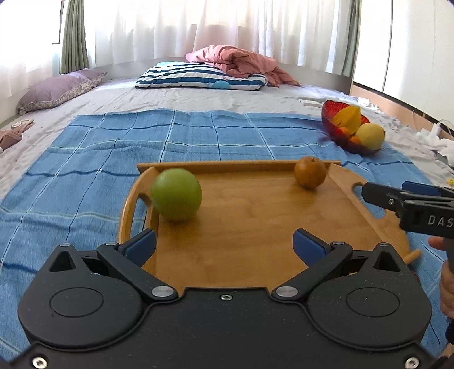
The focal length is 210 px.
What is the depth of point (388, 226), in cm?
23.6
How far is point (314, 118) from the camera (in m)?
0.63
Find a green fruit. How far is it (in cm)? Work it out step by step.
Pixel: (175, 191)
Edges: (176, 168), (176, 221)
Apparent size = 221 - 168 = 53 px
Real size ≈ 6.1 cm
Distance = focal length × real size / apparent size = 210 × 6.1 / 53 = 24.2 cm
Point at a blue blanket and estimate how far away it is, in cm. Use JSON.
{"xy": [70, 196], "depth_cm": 26.7}
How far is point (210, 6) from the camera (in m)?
1.18
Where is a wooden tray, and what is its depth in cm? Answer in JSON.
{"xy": [237, 242], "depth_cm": 23.1}
